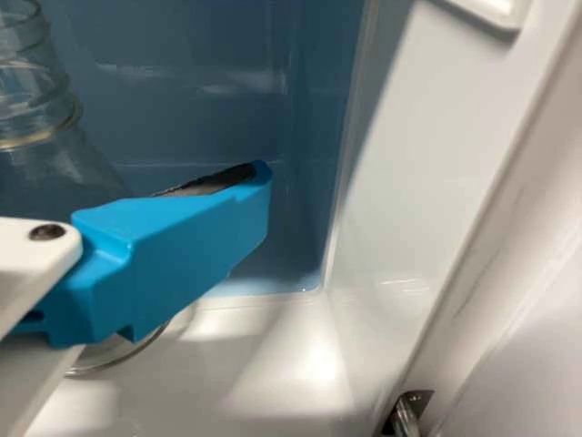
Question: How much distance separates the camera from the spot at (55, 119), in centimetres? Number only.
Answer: 12.3

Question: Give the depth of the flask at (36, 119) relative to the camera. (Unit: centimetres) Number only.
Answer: 11.9

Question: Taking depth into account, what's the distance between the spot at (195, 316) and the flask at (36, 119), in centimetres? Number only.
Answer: 12.3

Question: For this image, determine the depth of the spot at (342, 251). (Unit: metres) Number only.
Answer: 0.175

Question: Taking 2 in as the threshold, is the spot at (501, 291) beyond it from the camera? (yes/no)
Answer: Yes

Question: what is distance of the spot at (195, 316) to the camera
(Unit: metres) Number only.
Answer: 0.208

